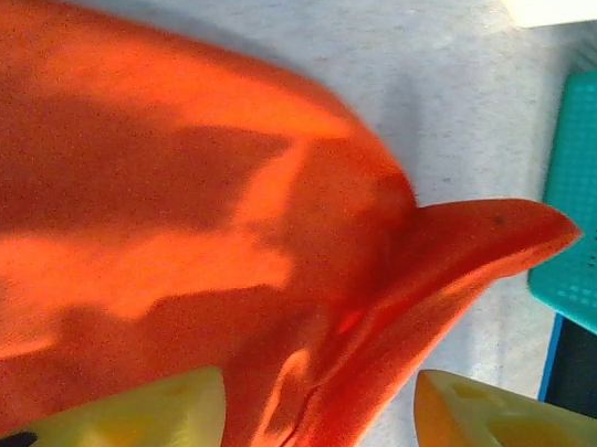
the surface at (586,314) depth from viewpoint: 48.0cm
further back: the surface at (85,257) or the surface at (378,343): the surface at (378,343)
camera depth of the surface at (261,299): 25.7cm
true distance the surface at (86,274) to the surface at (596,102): 54.7cm
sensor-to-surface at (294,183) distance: 25.6cm
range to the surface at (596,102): 48.1cm
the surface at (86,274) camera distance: 18.8cm
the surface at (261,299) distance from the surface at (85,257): 10.4cm
